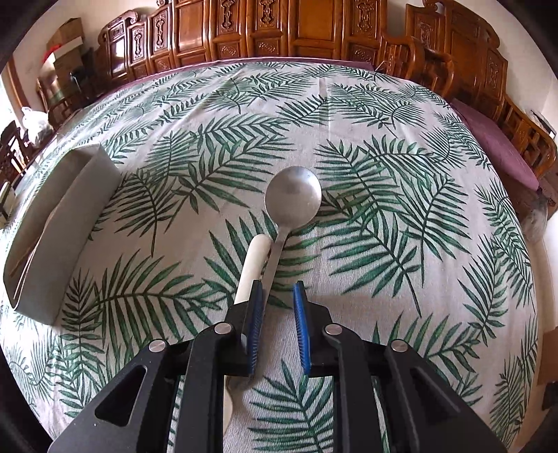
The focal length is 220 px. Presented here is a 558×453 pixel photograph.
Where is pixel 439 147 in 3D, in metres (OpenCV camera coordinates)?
(0.224, -0.121, 0.216)

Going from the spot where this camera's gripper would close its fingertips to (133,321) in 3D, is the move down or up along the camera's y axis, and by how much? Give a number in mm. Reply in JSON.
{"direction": "down", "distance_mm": 27}

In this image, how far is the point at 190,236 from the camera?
0.16m

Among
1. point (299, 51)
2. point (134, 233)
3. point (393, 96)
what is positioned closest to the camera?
point (134, 233)

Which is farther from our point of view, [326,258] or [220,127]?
[220,127]

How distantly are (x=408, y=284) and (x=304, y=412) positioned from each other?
0.364ft

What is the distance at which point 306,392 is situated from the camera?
0.10 m

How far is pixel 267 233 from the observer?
157mm

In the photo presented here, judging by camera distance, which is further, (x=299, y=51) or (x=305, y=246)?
(x=299, y=51)

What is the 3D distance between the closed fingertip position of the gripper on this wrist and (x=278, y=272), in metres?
0.02

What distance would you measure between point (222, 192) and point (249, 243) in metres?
0.06

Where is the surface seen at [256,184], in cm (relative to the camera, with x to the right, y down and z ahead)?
(-1.8, -4.5, 18.3)

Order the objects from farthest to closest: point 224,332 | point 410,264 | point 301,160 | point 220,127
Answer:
point 220,127 → point 301,160 → point 410,264 → point 224,332

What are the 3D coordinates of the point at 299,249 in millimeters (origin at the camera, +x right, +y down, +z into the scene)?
(15, 10, 150)

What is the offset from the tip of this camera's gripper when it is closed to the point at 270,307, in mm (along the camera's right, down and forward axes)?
(-5, 9, 0)

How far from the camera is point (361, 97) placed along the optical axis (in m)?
0.28

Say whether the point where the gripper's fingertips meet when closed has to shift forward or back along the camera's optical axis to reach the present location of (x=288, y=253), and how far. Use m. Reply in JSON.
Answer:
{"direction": "forward", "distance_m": 0.019}

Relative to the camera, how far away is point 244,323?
0.278 ft

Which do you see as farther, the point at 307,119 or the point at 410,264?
the point at 307,119

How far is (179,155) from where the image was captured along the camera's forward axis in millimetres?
214

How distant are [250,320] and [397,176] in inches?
7.36

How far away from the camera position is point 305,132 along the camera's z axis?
0.727 feet

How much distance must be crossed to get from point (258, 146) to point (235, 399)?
220mm

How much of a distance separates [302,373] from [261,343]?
31mm

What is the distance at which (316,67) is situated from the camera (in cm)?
36.6

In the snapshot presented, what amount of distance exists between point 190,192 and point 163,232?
46 mm

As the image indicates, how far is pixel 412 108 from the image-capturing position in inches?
10.89
